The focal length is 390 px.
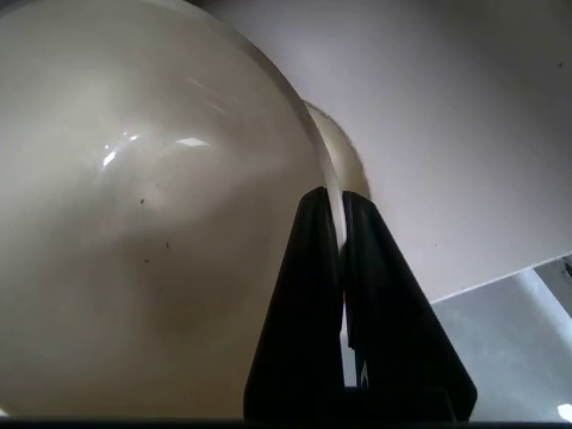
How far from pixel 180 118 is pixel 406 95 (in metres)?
0.120

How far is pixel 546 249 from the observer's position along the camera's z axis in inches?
6.83

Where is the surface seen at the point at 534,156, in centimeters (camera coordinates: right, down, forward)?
(12.1, -2.8, 18.1)

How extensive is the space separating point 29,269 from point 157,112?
87 millimetres

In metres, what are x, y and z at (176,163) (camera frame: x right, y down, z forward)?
(-0.051, -0.024, 0.185)

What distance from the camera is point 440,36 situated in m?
0.207

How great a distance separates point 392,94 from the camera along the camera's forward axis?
0.212 m

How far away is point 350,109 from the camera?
217 mm

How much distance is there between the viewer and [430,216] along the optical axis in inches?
7.68

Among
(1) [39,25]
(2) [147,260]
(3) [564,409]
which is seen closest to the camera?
(1) [39,25]

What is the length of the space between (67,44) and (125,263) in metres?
0.096

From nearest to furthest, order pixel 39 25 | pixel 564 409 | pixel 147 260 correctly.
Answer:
pixel 39 25
pixel 147 260
pixel 564 409

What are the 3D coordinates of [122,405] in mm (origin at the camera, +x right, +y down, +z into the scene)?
(-63, 74, 153)

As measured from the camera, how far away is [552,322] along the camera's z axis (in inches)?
20.15

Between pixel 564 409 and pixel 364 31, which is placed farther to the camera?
pixel 564 409

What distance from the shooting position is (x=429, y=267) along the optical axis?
0.627ft

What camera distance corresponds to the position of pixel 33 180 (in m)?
0.173

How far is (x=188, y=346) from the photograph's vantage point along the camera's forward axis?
17.4 centimetres

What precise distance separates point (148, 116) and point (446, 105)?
0.149m

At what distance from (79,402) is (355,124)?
0.593 ft

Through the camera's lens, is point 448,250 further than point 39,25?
Yes

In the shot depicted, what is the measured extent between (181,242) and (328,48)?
14.1 cm
